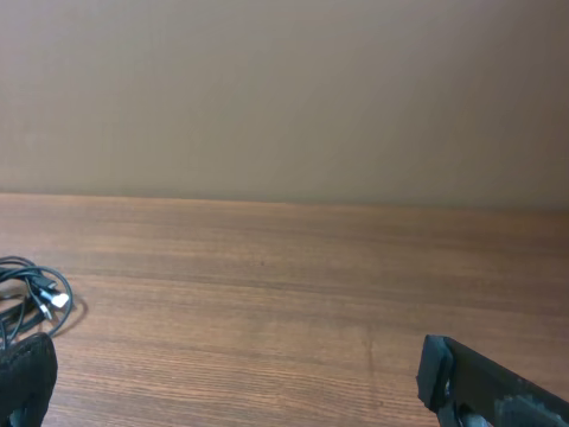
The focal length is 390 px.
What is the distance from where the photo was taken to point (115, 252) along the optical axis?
0.482 metres

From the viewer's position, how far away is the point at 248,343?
1.153ft

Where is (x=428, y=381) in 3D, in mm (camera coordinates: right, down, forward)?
(35, 42, 99)

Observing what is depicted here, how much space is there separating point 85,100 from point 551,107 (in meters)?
0.683

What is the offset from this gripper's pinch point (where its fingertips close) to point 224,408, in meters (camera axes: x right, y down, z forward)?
(-0.036, 0.114, 0.195)

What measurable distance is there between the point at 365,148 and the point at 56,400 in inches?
19.78

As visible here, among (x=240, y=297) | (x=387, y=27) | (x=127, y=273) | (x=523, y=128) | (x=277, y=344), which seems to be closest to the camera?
(x=277, y=344)

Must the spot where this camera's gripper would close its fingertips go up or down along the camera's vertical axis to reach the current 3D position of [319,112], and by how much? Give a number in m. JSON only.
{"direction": "up", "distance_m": 0.185}

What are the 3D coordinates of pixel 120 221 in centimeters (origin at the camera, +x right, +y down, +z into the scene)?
(-24.8, 1.2, 55.8)

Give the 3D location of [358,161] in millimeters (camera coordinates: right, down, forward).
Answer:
(113, -80, 611)

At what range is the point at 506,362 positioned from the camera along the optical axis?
349mm

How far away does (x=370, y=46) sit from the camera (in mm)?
538

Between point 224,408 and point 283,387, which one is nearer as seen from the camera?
point 224,408

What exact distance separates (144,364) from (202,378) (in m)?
0.054

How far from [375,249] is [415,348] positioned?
0.169 m

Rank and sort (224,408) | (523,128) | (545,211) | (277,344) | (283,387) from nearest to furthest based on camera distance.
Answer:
(224,408)
(283,387)
(277,344)
(523,128)
(545,211)

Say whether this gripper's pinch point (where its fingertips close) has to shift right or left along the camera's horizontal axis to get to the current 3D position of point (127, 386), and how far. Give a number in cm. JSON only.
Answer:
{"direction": "left", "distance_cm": 11.8}

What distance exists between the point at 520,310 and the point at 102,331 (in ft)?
1.372

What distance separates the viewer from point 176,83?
56.4 centimetres

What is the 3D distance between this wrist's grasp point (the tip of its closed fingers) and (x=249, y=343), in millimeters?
272

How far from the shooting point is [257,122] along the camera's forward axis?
0.587 metres

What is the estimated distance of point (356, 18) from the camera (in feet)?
1.716

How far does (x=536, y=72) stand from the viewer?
1.808 feet

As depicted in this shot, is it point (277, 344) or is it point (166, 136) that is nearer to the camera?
point (277, 344)

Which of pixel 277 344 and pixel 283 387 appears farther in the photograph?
pixel 277 344

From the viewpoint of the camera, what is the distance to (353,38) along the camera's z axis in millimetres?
534

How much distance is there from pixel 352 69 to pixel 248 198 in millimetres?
254
